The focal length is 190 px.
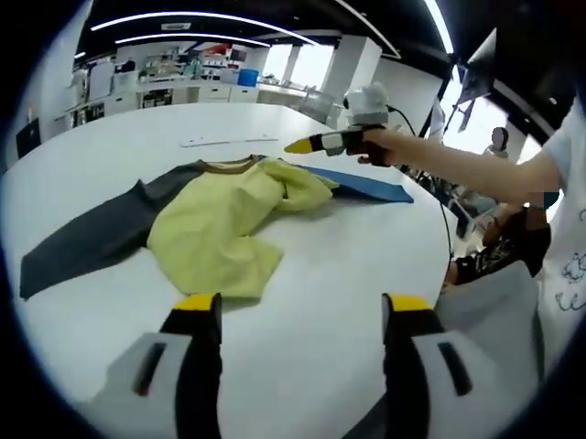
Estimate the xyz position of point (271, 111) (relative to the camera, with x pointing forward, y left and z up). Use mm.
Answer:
(906, 152, 547)

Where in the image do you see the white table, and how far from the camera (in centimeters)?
(302,256), 24.6 centimeters

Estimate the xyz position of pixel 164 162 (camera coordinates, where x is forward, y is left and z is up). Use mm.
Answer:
(318, 282, 109)

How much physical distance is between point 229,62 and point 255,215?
17.997 ft

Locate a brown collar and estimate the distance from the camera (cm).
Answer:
[229,166], 35.4 cm

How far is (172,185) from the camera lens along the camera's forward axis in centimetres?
26.4

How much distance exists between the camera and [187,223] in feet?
0.688

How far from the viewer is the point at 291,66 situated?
466.2 cm

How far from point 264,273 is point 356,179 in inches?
14.51

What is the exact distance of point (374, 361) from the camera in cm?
15.2

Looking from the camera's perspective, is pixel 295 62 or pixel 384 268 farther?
pixel 295 62

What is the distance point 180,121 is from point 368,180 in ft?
2.138

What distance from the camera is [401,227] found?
0.377 meters

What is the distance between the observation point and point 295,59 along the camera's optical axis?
454.5 cm

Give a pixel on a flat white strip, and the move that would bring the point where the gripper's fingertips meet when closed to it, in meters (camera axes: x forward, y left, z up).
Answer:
(233, 141), offset (0.349, 0.179, 0.249)

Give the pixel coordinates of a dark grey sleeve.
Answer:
(82, 242)

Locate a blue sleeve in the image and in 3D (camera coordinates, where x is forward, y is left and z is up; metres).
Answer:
[366, 186], at (0.473, -0.170, 0.074)

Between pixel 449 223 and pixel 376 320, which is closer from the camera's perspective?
pixel 376 320

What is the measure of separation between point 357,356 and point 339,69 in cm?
475.5

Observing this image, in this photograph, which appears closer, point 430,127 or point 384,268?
point 384,268

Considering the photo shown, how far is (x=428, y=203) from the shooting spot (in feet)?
1.818

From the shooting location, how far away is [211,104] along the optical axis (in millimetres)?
790
